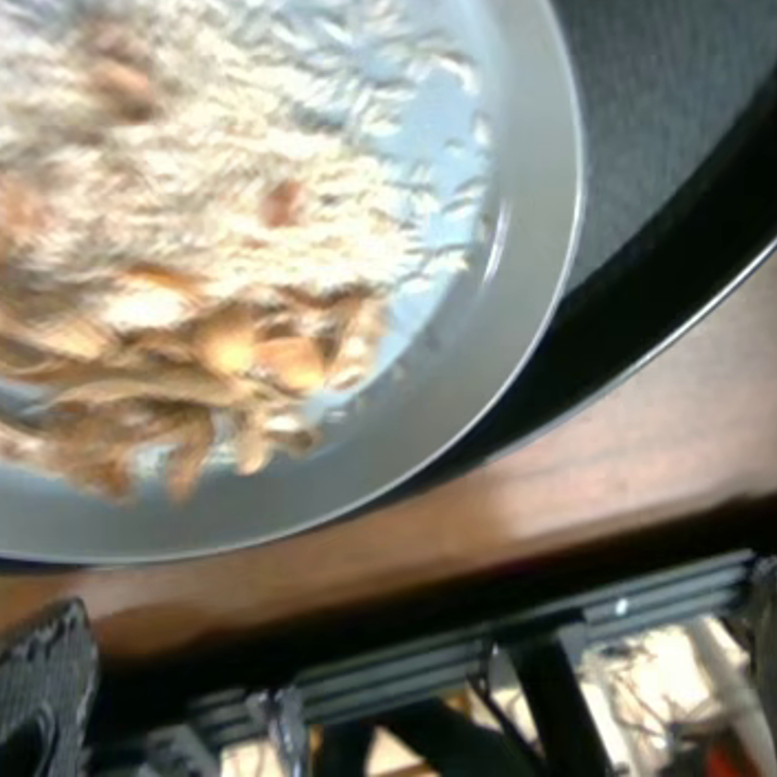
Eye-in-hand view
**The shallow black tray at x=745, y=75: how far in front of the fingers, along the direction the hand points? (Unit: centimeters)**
11.1 centimetres.

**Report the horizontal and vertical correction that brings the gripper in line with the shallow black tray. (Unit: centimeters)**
Right by 7.5 centimetres, up by 6.3 centimetres.

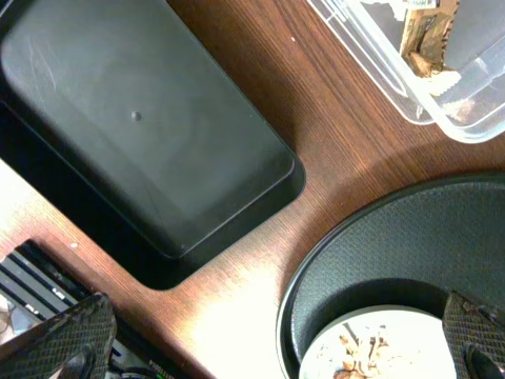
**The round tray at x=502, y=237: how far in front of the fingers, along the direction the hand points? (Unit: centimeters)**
19.9 centimetres.

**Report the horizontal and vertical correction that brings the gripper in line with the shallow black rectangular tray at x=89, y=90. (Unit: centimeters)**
Left by 16.3 centimetres, up by 2.1 centimetres.

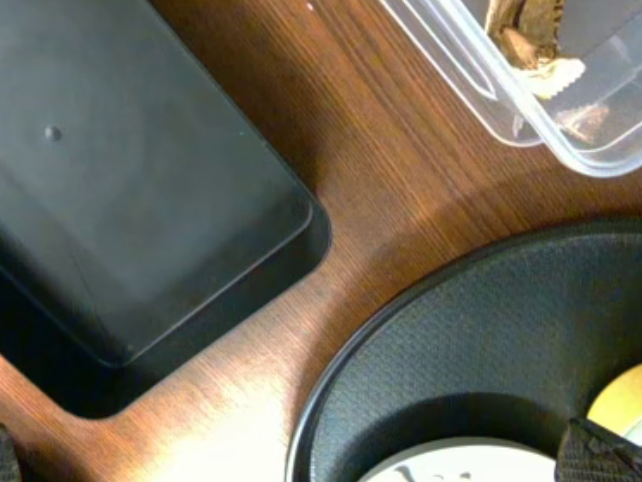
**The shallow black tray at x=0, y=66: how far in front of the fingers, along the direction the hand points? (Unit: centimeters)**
22.8 centimetres.

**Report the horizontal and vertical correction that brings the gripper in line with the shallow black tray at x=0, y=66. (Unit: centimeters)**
Left by 14.9 centimetres, up by 3.3 centimetres.

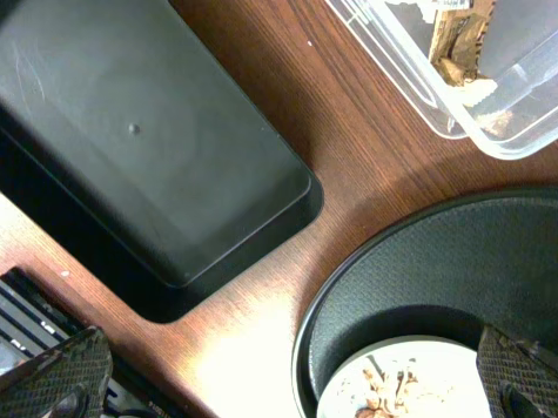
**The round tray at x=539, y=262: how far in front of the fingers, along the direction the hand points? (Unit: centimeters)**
19.9 centimetres.

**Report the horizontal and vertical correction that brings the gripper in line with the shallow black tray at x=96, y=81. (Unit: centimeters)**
Left by 14.9 centimetres, up by 3.5 centimetres.

